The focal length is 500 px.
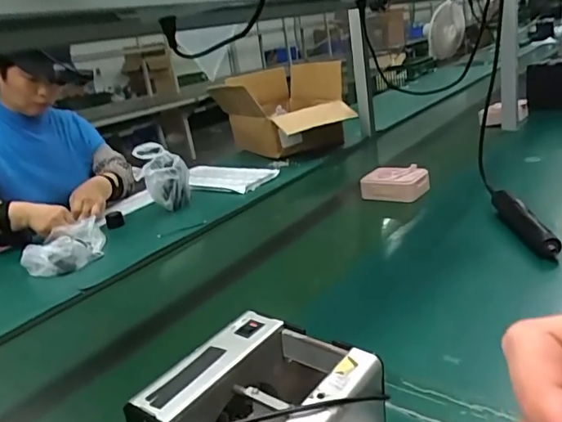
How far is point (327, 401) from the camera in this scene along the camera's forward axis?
1.005ft

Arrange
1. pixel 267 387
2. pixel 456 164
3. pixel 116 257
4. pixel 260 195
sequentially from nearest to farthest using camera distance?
pixel 267 387 < pixel 116 257 < pixel 260 195 < pixel 456 164

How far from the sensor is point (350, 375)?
32.7 centimetres

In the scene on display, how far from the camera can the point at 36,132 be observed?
1259 millimetres

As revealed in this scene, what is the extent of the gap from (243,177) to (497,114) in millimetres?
796

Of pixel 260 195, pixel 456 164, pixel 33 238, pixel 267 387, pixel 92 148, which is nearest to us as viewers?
pixel 267 387

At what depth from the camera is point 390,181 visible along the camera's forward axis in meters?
1.065

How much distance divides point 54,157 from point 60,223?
302 millimetres

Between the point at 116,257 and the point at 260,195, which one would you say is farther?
the point at 260,195

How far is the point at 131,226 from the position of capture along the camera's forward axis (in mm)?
1151

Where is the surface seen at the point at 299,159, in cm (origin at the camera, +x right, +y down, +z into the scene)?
(5.9, -16.5, 158.8)

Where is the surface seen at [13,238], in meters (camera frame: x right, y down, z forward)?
(-0.604, 0.062, 1.127)

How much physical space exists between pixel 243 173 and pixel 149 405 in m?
1.079

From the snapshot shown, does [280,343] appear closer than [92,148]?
Yes

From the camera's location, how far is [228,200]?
128.3cm

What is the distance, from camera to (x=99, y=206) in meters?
1.213

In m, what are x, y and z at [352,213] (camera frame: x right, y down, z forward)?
(0.148, 0.006, 1.032)

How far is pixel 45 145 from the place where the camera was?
1.278 metres

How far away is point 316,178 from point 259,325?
95.1cm

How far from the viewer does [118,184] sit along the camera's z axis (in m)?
1.387

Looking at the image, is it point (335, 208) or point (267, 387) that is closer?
point (267, 387)

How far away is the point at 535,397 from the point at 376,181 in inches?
37.20

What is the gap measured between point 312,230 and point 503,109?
34.56 inches
